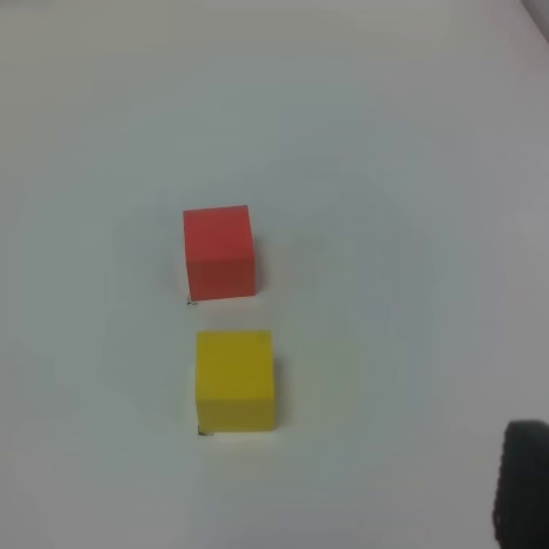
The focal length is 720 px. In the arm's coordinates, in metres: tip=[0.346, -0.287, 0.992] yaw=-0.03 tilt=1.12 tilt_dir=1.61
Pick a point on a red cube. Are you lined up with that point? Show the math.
Red cube: pixel (217, 250)
Where the gripper would land if lowered straight down: below the picture
Gap right in the picture: about -0.013 m
Gap up in the picture: about 0.226 m
Picture right, in the arm's axes = (cos(yaw), sin(yaw)) = (cos(-0.03), sin(-0.03)) = (1.000, -0.030)
Picture up, in the arm's axes = (-sin(yaw), cos(yaw)) = (0.030, 1.000)
Move = gap right * picture right + gap up * picture up = -0.013 * (1.000, -0.030) + 0.226 * (0.030, 1.000) = (-0.006, 0.226) m
Goal = tip + move = (0.346, -0.287) + (-0.006, 0.226) = (0.340, -0.061) m
Length of the move = sqrt((-0.006)^2 + 0.226^2) = 0.226 m
Lined up (within 0.02 m)? 0.226 >= 0.02, so no
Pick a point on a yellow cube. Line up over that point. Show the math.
Yellow cube: pixel (237, 379)
Where the gripper would land if lowered straight down: below the picture
Gap right in the picture: about -0.006 m
Gap up in the picture: about 0.143 m
Picture right, in the arm's axes = (cos(yaw), sin(yaw)) = (cos(-0.03), sin(-0.03)) = (1.000, -0.030)
Picture up, in the arm's axes = (-sin(yaw), cos(yaw)) = (0.030, 1.000)
Move = gap right * picture right + gap up * picture up = -0.006 * (1.000, -0.030) + 0.143 * (0.030, 1.000) = (-0.002, 0.143) m
Goal = tip + move = (0.346, -0.287) + (-0.002, 0.143) = (0.344, -0.144) m
Length of the move = sqrt((-0.002)^2 + 0.143^2) = 0.143 m
Lined up before moving (within 0.02 m)? 0.143 >= 0.02, so no
